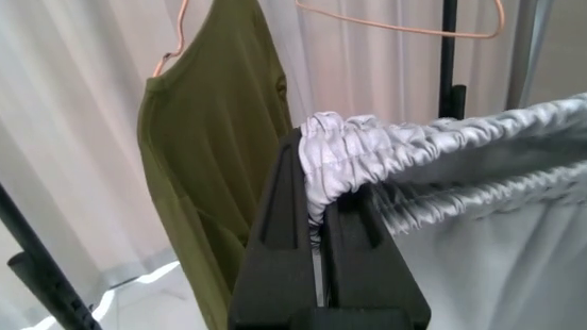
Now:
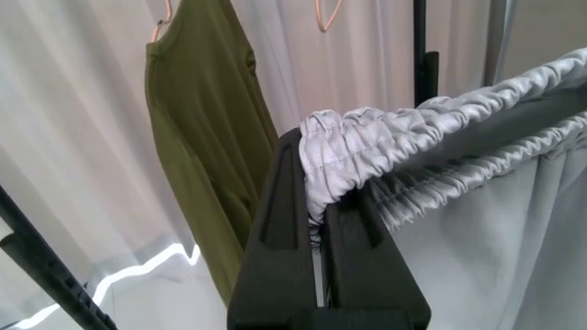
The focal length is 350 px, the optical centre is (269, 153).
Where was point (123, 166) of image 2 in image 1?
[137, 179]
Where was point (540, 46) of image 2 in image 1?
[567, 78]
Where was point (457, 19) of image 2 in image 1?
[481, 47]
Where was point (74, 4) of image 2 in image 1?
[101, 18]
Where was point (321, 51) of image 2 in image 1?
[341, 73]
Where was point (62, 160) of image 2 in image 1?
[77, 169]
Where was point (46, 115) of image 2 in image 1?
[65, 125]
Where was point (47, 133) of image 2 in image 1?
[64, 142]
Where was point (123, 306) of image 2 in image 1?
[127, 320]
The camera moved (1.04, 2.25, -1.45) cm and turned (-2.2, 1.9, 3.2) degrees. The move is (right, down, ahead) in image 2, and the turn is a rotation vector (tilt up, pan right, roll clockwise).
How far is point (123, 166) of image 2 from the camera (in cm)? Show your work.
Same point in image 1: (137, 179)
Lens distortion: small
Without the rotation = (137, 179) rotated by (2.2, -1.9, -3.2) degrees = (125, 174)
Parallax in y = 174 − 166 = 8 px, too small to triangulate
Estimated depth ≈ 116.8 cm
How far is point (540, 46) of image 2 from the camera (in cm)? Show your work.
Same point in image 1: (567, 78)
Lens distortion: too large to triangulate
Estimated depth ≈ 132.6 cm
